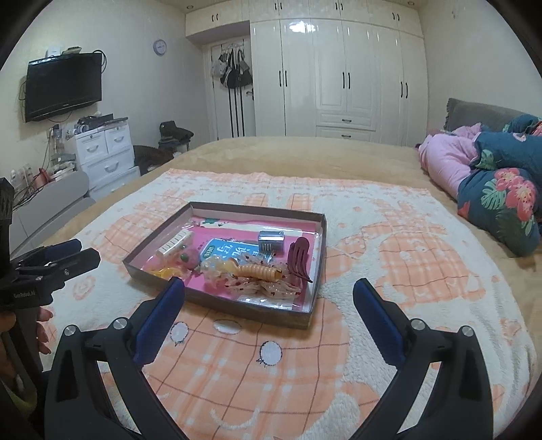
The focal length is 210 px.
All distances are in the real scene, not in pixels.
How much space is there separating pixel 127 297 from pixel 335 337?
0.30 metres

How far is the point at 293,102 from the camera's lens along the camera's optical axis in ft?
7.70

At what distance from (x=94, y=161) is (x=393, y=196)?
69.74 inches

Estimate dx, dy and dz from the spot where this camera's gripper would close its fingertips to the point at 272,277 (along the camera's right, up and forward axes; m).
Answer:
(0.003, -0.032, 0.128)

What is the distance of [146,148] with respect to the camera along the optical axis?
5.230ft

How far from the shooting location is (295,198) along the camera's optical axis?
1.717ft

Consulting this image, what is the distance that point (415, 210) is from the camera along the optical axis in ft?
1.52

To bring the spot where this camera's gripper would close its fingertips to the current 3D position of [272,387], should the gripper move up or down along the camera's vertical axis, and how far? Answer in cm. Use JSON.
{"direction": "down", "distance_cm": 12.9}

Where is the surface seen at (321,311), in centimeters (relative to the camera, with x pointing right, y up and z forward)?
(6.8, -11.5, 24.6)

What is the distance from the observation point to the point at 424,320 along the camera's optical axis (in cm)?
19.8

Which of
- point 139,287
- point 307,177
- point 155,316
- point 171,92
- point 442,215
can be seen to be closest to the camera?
point 155,316

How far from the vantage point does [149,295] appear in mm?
266

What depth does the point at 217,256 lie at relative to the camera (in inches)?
11.32

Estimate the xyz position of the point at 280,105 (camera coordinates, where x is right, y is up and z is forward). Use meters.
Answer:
(0.156, 1.522, 2.402)

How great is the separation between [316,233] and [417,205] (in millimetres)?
359

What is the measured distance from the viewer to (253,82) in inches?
90.25

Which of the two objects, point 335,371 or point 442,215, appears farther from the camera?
point 442,215

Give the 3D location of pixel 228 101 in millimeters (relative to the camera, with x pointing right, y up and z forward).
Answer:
(-667, 2000, 2966)

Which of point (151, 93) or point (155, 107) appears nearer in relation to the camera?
point (151, 93)

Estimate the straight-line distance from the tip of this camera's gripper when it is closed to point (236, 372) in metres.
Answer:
0.14

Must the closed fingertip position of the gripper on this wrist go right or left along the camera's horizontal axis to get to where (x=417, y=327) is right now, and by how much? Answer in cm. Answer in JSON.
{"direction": "right", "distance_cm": 5.6}

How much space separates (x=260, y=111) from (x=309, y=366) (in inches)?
111.59

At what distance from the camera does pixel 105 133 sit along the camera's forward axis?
1108mm

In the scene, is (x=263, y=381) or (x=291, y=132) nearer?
(x=263, y=381)

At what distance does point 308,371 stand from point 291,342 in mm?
44

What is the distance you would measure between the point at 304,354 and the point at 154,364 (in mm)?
174

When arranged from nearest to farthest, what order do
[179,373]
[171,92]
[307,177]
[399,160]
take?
[179,373] < [307,177] < [399,160] < [171,92]
